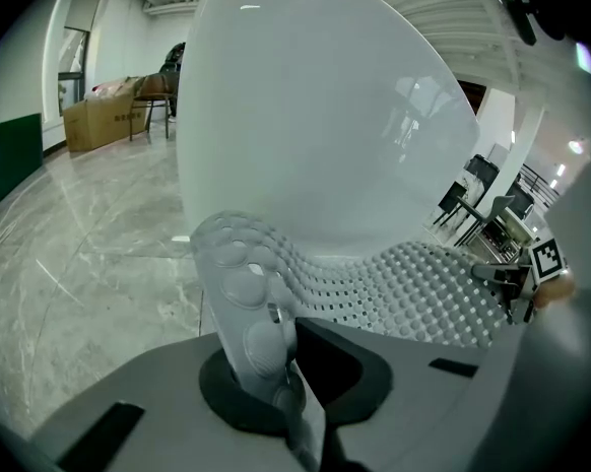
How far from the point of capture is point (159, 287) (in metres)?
0.232

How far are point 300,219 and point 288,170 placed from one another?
11.4 centimetres

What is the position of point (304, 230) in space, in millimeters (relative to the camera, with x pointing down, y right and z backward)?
(-12, 20, -359)

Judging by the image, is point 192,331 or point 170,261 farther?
point 170,261

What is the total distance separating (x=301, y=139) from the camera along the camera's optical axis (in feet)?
0.720

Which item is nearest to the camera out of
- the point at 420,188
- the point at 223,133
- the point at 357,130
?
the point at 223,133

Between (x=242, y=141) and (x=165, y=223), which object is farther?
(x=165, y=223)

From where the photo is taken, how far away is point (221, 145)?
200 mm

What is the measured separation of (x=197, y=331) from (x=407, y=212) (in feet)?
1.924

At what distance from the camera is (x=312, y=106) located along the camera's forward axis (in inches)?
7.31

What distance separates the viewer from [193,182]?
9.21 inches

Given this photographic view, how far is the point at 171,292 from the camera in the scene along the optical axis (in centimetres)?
23.5

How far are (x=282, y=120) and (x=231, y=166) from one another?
4.23 inches

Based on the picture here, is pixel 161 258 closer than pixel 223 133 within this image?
No

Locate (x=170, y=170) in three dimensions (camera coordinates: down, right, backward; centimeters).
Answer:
(-32.4, -59.5, -57.9)

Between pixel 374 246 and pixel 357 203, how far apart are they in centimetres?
21.6

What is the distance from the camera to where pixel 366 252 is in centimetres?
49.4

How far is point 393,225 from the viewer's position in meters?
0.428

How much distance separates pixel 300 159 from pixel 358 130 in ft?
0.370

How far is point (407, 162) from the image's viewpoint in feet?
0.917

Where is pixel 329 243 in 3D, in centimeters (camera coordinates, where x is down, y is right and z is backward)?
(1.9, 9.3, -41.2)

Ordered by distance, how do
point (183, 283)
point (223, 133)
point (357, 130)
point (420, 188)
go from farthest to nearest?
point (420, 188) → point (183, 283) → point (357, 130) → point (223, 133)

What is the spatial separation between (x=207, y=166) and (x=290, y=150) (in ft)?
0.452
